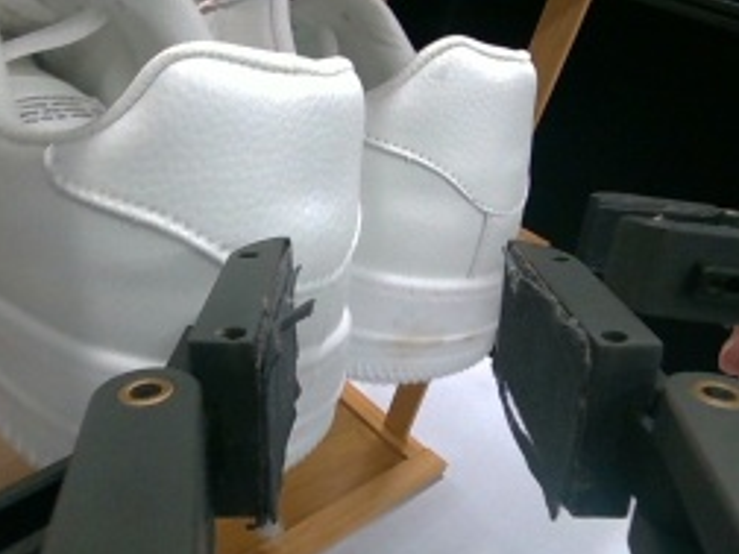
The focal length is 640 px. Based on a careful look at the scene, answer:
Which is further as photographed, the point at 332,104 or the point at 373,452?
the point at 373,452

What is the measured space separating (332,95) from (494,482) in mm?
400

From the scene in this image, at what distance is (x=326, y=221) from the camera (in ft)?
0.459

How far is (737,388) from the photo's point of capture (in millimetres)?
75

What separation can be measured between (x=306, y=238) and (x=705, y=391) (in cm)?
8.4

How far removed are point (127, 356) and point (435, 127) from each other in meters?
0.096

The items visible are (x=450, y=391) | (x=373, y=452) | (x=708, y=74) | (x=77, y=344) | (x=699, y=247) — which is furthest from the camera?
(x=708, y=74)

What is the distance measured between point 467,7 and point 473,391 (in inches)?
40.05

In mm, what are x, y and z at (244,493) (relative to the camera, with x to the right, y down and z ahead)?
(-16, 28, 82)

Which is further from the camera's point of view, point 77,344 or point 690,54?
point 690,54

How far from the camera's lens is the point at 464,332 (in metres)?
0.191

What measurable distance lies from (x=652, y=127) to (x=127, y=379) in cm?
122.3

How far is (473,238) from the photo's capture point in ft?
0.593

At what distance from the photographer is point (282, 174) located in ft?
0.419

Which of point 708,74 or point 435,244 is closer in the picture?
point 435,244

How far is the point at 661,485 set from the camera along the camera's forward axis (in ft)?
0.244

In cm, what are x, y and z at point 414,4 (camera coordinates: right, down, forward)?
(9.8, -59.3, 141.0)

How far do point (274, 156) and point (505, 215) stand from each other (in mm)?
83

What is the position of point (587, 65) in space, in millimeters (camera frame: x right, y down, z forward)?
(402, -389, 1193)

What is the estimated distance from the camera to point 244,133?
12.0 cm

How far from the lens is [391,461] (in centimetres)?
44.7

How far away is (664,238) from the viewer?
0.160m

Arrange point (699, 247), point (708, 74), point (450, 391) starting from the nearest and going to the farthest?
point (699, 247), point (450, 391), point (708, 74)
